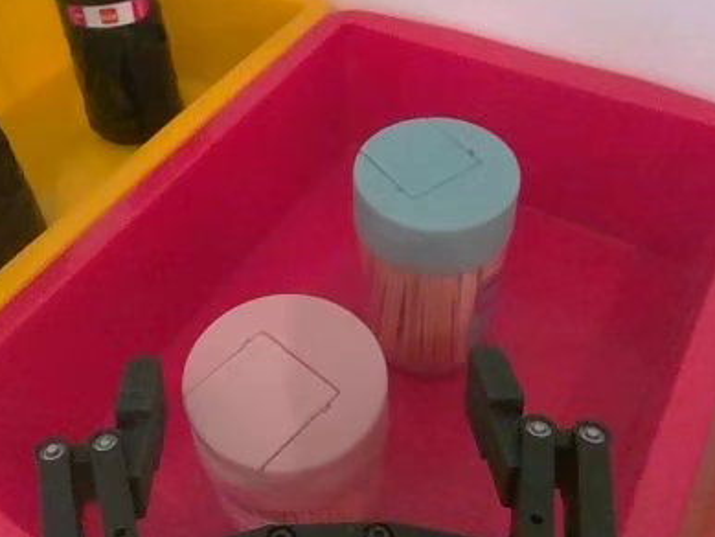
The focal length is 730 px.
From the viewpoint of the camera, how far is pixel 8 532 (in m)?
0.16

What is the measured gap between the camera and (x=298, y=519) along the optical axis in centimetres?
17.4

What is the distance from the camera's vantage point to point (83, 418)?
23.9cm

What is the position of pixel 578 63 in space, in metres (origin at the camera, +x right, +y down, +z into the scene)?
(0.082, -0.077, 0.275)

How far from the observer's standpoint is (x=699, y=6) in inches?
9.65

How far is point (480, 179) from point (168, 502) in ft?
0.47

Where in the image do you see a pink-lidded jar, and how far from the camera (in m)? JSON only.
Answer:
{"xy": [271, 427], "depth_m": 0.163}

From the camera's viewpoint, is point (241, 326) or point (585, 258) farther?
point (585, 258)

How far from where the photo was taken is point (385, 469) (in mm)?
245

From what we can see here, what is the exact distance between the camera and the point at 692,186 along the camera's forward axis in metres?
0.27

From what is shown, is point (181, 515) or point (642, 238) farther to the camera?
point (642, 238)

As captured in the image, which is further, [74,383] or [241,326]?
[74,383]

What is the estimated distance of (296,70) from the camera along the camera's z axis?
0.912ft

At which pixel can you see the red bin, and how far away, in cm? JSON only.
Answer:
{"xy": [596, 114], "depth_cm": 26.8}

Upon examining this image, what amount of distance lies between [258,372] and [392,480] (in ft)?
0.30

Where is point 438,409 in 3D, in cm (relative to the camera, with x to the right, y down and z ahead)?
(2.7, 4.8, 25.7)

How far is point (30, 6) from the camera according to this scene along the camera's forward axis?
34.7 cm

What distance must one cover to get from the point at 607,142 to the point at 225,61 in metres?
0.18

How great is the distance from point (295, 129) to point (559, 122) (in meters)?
0.10
